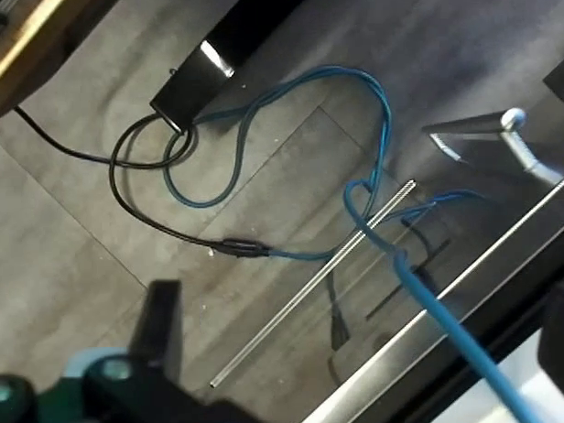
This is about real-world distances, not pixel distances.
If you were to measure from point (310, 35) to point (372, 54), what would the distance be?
10.9 centimetres

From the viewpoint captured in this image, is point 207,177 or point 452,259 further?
point 207,177

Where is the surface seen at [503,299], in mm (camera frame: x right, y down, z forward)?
(115, 46, 358)

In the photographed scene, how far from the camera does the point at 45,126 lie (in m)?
1.273

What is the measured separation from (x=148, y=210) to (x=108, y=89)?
0.780ft

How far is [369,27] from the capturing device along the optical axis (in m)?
1.156

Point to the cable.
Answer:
(462, 341)

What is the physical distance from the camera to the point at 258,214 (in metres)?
1.214

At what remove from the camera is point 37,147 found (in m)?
1.285

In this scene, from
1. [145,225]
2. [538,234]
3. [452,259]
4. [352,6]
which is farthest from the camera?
[145,225]

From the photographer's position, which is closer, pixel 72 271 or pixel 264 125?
pixel 264 125

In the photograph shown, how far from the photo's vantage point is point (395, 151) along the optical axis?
116.9 cm

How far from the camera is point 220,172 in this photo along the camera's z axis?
3.990ft

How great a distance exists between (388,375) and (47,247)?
107.2cm

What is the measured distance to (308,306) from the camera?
1.185m

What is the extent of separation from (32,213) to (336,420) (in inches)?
42.21

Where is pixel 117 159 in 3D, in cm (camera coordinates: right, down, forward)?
(-30.9, -9.7, 124.6)

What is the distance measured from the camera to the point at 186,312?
125.6cm
